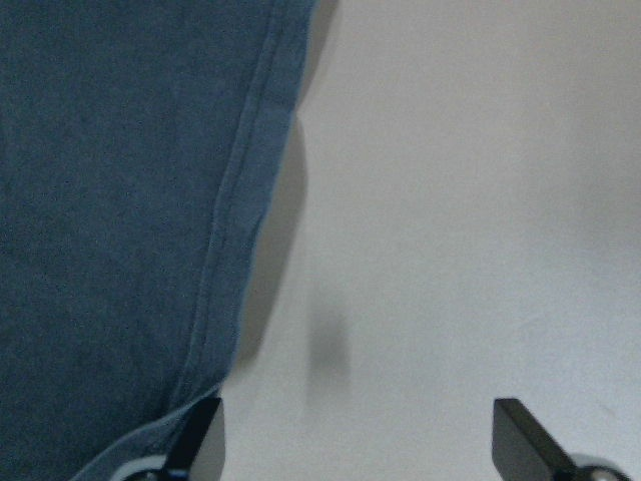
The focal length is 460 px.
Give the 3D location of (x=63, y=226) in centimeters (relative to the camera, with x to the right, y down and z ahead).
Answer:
(-11.2, -0.5, 20.1)

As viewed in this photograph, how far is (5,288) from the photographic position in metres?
0.19

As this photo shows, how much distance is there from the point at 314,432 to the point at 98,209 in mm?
135

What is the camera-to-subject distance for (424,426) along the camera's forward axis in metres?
0.20

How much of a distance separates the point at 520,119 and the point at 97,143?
20.3cm

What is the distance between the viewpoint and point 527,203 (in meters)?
0.22

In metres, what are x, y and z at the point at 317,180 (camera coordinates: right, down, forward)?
(-0.002, -0.028, 0.223)

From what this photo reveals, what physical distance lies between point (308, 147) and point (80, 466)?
166 millimetres

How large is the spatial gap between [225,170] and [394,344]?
0.353 feet

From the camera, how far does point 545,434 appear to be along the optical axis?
0.393 ft

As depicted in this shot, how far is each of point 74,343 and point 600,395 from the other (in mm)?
226

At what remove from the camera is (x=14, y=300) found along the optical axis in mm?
191

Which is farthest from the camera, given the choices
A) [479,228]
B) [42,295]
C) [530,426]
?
[479,228]

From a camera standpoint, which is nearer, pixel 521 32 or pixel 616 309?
pixel 616 309

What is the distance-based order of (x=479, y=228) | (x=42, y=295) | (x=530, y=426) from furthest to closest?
1. (x=479, y=228)
2. (x=42, y=295)
3. (x=530, y=426)

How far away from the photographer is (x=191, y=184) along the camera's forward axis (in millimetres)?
208

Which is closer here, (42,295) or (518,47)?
(42,295)

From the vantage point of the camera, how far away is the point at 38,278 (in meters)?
0.20

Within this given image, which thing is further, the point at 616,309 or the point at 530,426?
the point at 616,309

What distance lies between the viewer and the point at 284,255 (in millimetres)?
214

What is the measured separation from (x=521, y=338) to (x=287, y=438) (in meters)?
0.11

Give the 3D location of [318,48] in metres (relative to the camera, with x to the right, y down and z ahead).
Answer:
(-0.001, -0.098, 0.239)

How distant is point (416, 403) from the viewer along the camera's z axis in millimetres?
201
